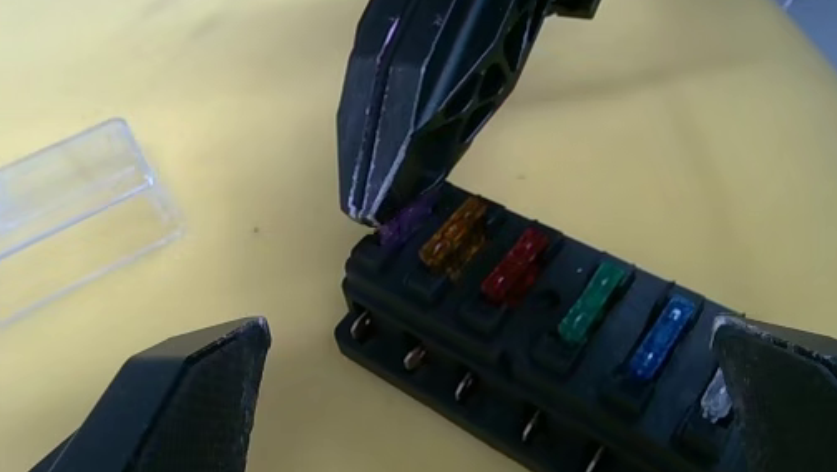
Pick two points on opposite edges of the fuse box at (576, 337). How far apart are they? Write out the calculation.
Actual size ≈ 4.9 cm
Opposite edges: (505, 452), (624, 262)
Size in pixels = sqrt((624 - 505)^2 + (452 - 262)^2) = 224 px
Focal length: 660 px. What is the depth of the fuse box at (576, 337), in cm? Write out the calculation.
Distance from the camera = focal length * actual size / size in pixels = 660 * 4.9 / 224 = 14.4 cm
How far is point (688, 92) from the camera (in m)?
0.215
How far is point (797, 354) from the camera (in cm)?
7.9
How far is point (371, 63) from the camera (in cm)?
12.6
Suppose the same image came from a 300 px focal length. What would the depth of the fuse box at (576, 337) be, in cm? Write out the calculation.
Distance from the camera = focal length * actual size / size in pixels = 300 * 4.9 / 224 = 6.6 cm
